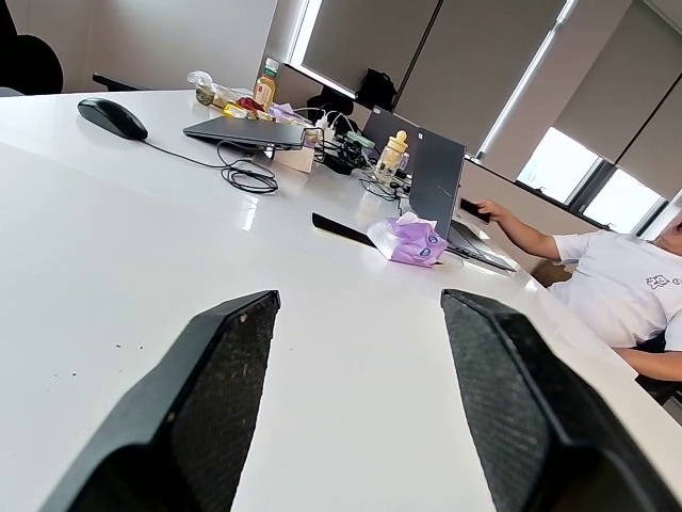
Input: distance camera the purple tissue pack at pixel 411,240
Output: approx. 58.0 centimeters
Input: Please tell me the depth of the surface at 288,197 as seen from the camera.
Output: approx. 61.5 centimeters
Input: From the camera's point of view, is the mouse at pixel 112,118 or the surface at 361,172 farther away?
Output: the surface at 361,172
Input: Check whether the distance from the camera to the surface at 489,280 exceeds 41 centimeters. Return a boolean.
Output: true
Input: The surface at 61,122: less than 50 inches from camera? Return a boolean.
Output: true
